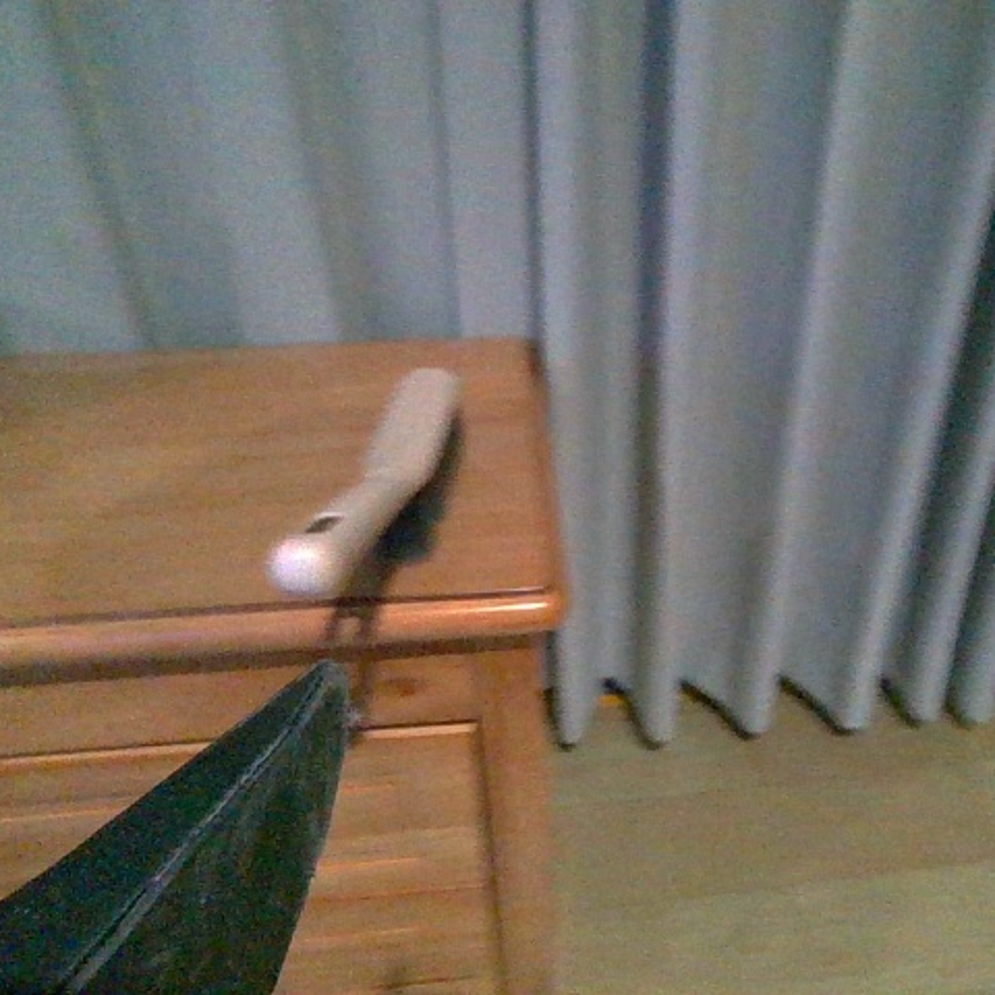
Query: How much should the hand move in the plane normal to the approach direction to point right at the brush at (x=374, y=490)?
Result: Go 12.2 centimeters left and 12.3 centimeters down.
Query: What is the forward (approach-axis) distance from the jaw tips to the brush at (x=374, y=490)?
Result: 27.4 centimeters or so.
